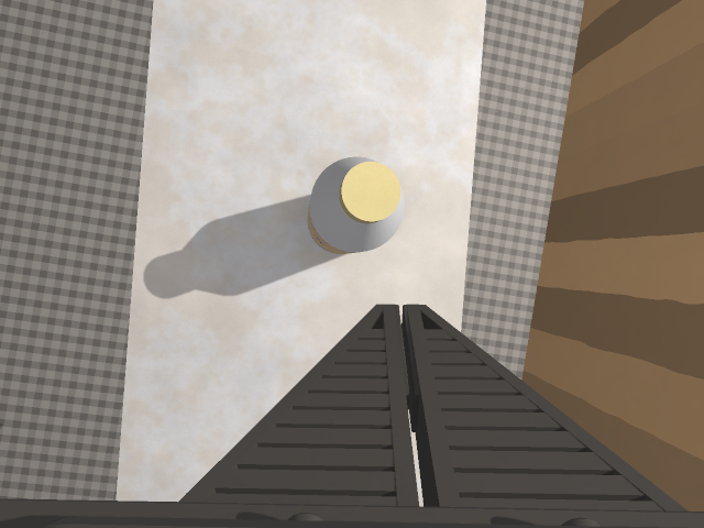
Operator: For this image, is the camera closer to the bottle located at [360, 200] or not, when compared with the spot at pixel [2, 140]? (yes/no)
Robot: Yes.
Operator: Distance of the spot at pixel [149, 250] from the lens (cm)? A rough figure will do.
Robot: Approx. 36 cm.
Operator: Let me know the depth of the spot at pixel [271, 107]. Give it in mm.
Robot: Approx. 366 mm.
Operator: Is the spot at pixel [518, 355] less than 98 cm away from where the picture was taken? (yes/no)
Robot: Yes.
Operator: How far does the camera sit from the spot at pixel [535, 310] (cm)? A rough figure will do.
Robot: Approx. 96 cm.
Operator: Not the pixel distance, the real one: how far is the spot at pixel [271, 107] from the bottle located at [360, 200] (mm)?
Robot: Approx. 201 mm.
